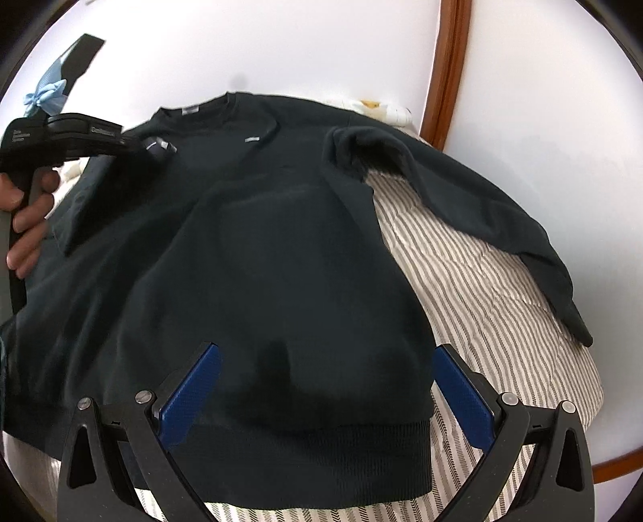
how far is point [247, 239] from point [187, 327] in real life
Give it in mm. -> 90 mm.
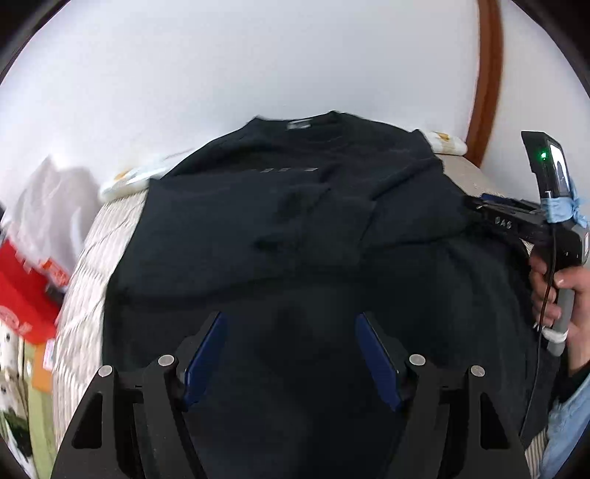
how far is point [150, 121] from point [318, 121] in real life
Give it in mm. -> 312 mm.
